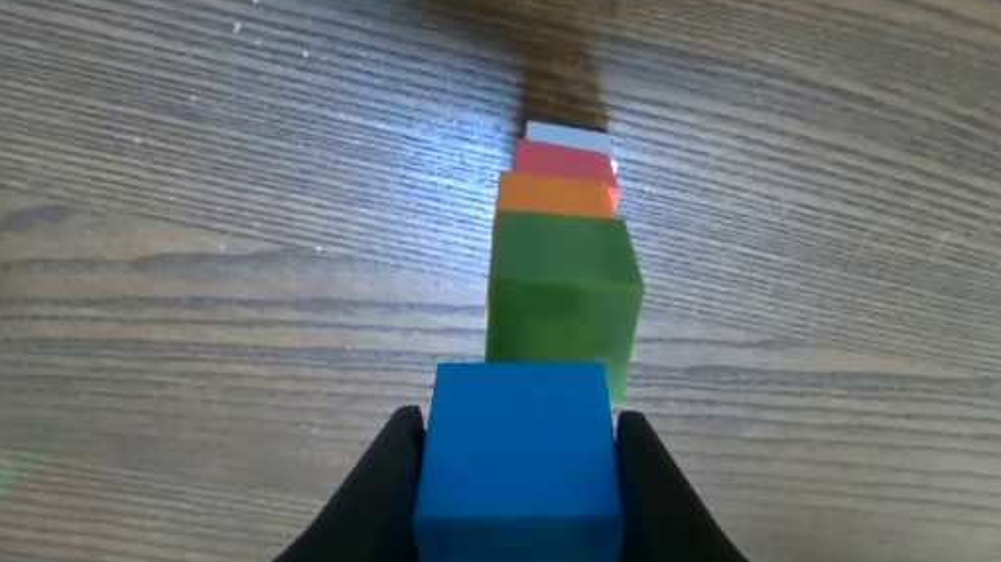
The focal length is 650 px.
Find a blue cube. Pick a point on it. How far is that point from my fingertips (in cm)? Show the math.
Where the fingertips would meet: pixel (531, 444), depth ≈ 9.9 cm
Blue cube: pixel (517, 511), depth ≈ 7.5 cm
Forward = object depth - fingertip depth = 7.5 - 9.9 = -2.4 cm
Right of the fingertips ≈ -0.2 cm
Down from the fingertips ≈ 0.1 cm
Distance = √(forward² + right² + down²) = √((-2.4)² + (-0.2)² + 0.1²) = 2.4 cm
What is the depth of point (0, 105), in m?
0.199
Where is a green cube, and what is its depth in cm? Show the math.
Location: (564, 277)
Edge pixels: (489, 297), (638, 312)
Size in the image = √((638 - 489)² + (312 - 297)²) = 150 px
Physical size ≈ 2.7 cm
Distance from the camera = focal length × physical size / size in the image = 650 × 2.7 / 150 = 11.7 cm
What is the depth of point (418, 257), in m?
0.223
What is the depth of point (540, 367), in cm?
9.5
